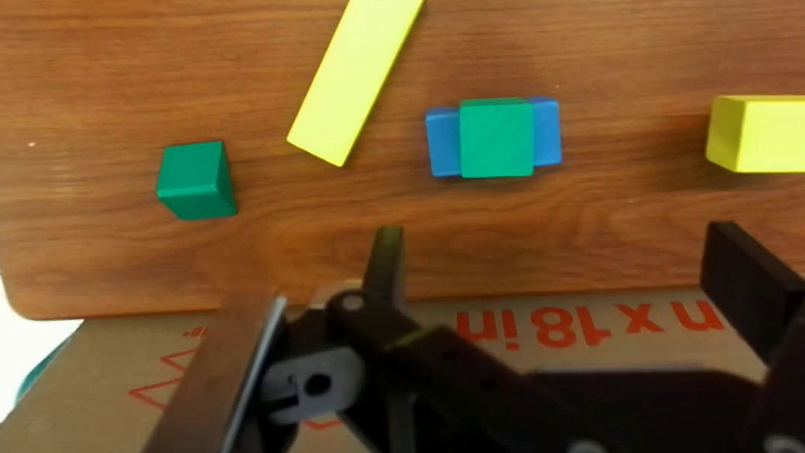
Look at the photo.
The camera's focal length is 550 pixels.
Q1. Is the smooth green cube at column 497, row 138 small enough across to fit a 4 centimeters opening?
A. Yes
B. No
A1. A. Yes

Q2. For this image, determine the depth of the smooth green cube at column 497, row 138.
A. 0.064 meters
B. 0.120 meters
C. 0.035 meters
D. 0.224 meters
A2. D. 0.224 meters

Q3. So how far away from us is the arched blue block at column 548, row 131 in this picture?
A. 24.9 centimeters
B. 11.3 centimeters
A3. A. 24.9 centimeters

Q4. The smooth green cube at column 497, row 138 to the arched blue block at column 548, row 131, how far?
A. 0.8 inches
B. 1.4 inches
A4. B. 1.4 inches

